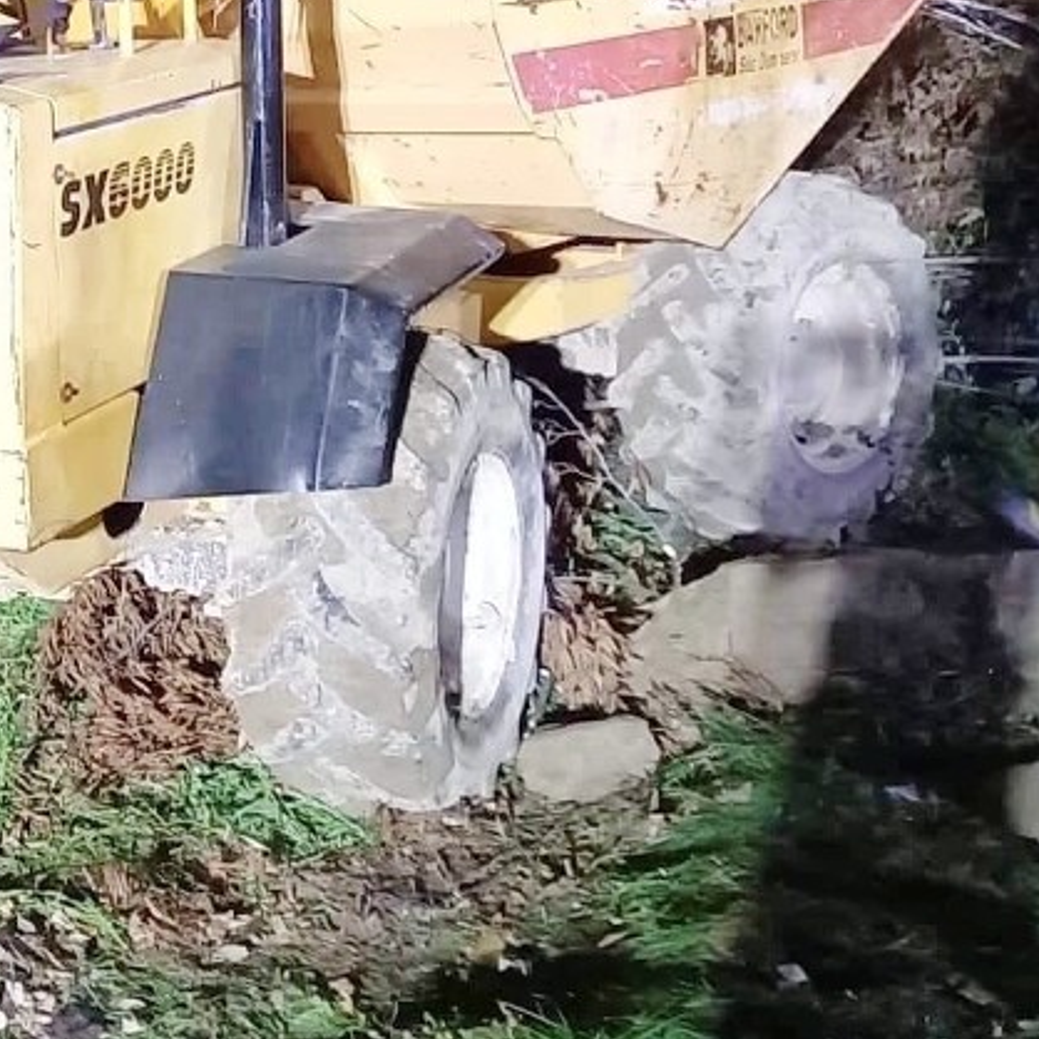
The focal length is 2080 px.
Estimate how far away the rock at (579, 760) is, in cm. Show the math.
Endpoints: (514, 772), (660, 752)
Real size ≈ 29.9 cm
Size in the image = √((660 - 514)² + (772 - 752)²) = 147 px
Depth = focal length · real size / size in the image = 2080 · 29.9 / 147 = 423.1 cm
